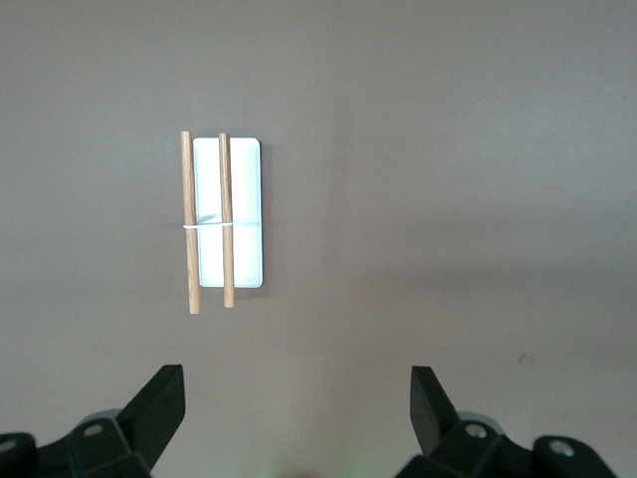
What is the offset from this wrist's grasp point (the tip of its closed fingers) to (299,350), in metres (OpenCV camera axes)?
(-0.028, 0.122, 0.502)

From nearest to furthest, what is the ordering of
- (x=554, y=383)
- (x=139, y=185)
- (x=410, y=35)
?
(x=410, y=35), (x=139, y=185), (x=554, y=383)

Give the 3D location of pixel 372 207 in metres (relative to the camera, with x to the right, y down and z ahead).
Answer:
(0.083, -0.058, 0.626)

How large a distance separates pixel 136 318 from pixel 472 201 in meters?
0.60

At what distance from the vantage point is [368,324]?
657mm

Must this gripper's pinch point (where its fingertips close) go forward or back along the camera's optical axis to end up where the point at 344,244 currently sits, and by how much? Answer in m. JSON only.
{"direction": "forward", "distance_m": 0.472}

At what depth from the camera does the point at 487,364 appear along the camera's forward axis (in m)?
0.67

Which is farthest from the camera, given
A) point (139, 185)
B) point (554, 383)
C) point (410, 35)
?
point (554, 383)

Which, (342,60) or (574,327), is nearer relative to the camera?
(342,60)

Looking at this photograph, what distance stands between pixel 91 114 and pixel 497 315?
0.74 metres

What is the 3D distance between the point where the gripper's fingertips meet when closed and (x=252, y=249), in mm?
479

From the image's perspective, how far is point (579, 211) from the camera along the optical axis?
0.62 metres

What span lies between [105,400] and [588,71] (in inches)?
38.33

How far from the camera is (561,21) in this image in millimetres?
578

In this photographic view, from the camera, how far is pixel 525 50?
0.58 meters

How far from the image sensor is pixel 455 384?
67.3 cm

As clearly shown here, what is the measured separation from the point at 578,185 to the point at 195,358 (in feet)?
2.30

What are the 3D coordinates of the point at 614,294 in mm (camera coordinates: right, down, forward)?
(494, 86, 644)

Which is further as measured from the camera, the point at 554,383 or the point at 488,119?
the point at 554,383

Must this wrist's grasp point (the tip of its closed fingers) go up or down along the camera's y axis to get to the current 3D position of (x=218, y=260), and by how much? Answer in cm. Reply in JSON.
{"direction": "up", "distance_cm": 3.5}

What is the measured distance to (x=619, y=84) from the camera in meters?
0.59

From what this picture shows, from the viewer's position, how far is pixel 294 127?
23.90 inches

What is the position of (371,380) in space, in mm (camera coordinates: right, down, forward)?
(88, 241, 674)

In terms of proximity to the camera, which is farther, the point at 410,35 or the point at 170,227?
the point at 170,227

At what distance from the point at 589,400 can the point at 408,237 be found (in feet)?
1.45

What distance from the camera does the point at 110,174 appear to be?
622 mm

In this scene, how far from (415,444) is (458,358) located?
180 mm
